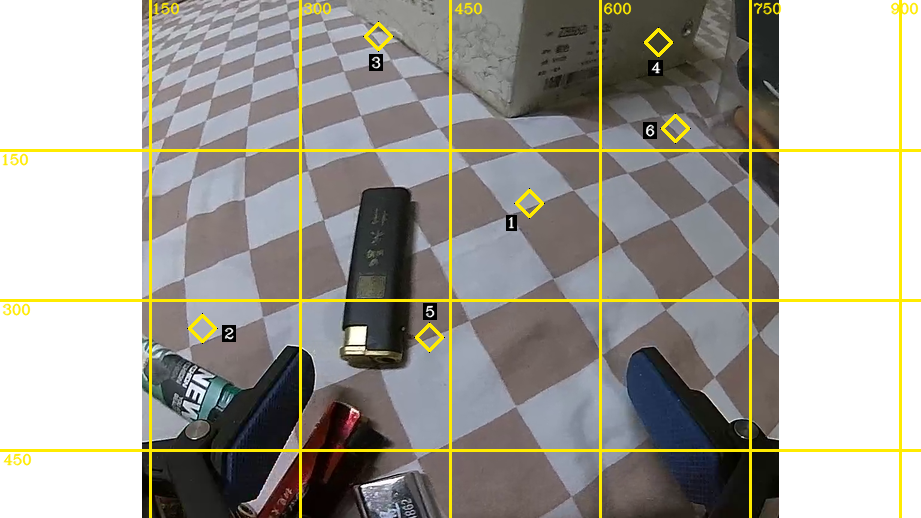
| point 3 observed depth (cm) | 30 |
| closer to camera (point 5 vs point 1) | point 5 |
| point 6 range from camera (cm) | 22 |
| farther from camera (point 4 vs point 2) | point 4 |
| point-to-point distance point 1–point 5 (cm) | 8 |
